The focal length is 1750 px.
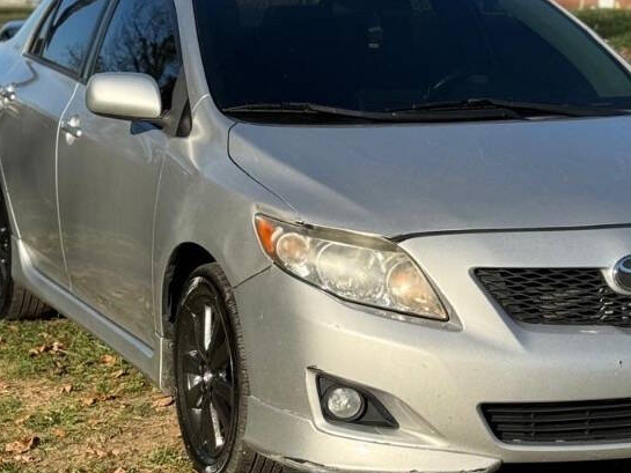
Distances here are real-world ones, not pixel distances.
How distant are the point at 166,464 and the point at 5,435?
0.79 meters

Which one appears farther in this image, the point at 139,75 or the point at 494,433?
the point at 139,75

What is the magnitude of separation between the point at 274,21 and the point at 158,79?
47cm

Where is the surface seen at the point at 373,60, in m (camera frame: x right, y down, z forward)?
(0.20, -0.62, 6.20)

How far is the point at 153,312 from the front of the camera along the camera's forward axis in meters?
5.96

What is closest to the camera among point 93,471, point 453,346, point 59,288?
point 453,346

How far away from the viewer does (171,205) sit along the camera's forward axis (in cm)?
578

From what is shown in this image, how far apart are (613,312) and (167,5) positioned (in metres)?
2.38

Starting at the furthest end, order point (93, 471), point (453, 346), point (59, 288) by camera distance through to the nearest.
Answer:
point (59, 288) > point (93, 471) > point (453, 346)

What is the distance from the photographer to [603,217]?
508 centimetres

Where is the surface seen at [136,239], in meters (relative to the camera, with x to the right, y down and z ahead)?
(-0.63, 0.01, 6.11)

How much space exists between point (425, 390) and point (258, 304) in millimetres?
605

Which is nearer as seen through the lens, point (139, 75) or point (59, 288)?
point (139, 75)

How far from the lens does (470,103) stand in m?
6.04

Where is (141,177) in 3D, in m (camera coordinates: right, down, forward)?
(-0.60, -0.20, 6.07)

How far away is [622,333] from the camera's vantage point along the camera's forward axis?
16.3 ft

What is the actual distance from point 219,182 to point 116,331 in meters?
1.17

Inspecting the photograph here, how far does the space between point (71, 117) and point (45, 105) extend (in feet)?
1.28

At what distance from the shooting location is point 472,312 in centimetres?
490

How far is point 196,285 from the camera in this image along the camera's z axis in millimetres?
5609

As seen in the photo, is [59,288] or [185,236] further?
[59,288]

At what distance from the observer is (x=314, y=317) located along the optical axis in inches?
197

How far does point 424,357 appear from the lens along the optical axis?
4.87m
